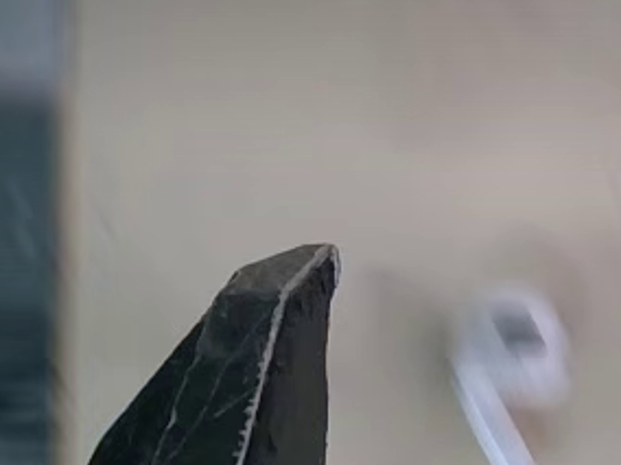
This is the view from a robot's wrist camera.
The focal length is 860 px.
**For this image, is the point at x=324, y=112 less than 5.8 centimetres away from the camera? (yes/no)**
no

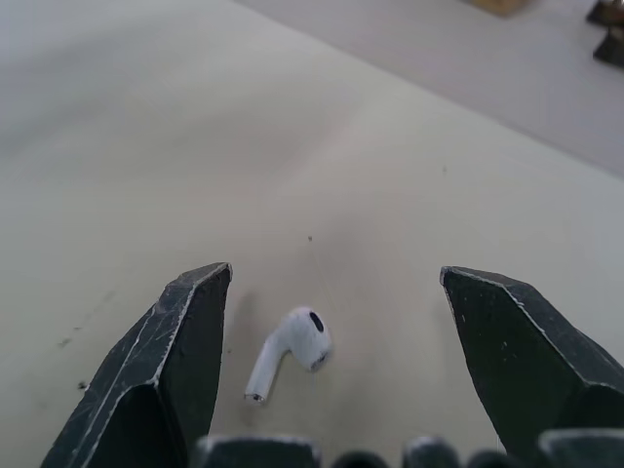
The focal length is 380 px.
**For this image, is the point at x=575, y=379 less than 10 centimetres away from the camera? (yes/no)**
yes

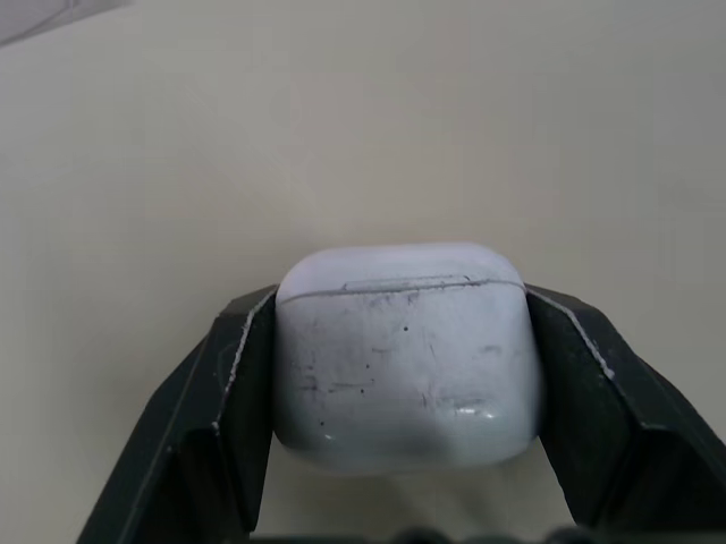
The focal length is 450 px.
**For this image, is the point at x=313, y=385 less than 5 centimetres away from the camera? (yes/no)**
no

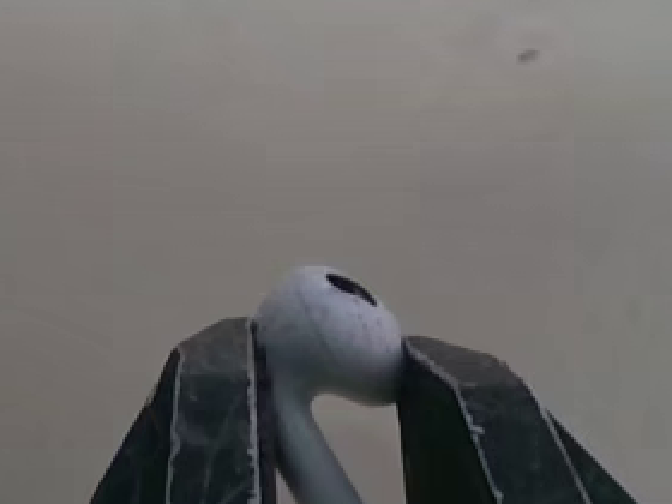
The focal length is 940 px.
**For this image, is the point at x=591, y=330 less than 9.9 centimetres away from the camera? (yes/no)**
no

